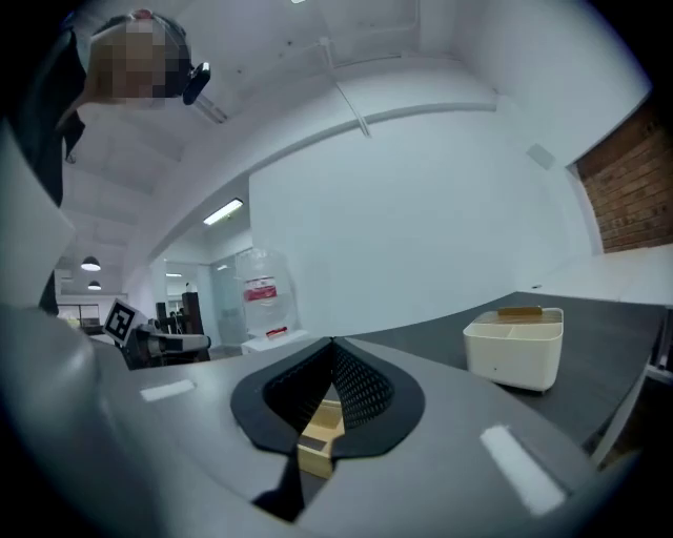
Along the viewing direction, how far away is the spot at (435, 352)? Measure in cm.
42.6 cm

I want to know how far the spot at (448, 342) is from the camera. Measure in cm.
45.7 cm

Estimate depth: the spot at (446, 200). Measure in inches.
28.5 in

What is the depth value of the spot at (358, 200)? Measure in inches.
34.2 in

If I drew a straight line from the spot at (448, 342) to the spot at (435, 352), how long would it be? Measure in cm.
7.9 cm

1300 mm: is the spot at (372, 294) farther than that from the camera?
no

